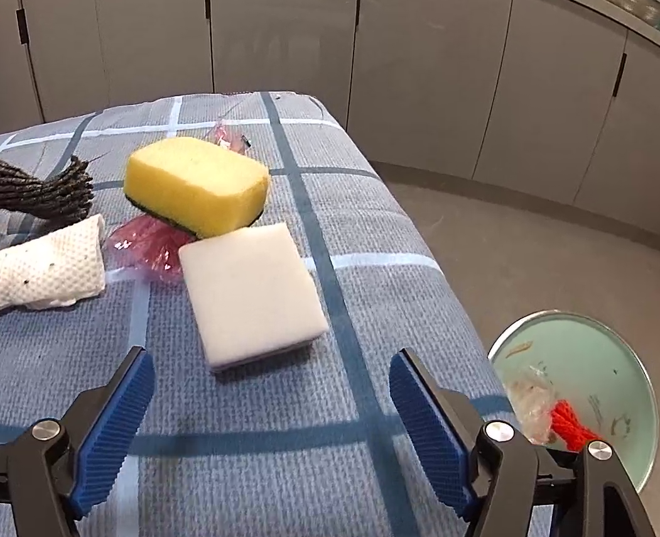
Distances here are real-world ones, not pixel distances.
What distance separates point 261,192 from point 286,298? They're about 6.0cm apart.
Hey, which is nearer the camera, point 286,298 or point 482,117? Point 286,298 sits closer.
How far is point 505,175 from where the picture was taken? I'd say 114.6cm.
Find the distance between point 88,457 and the camera. Roughly 6.2cm from the viewpoint.
From this vantage point, how far off is point 256,453? It's 14.3cm away.
How far away from the viewer does point 100,483 sit? Around 6.5cm.
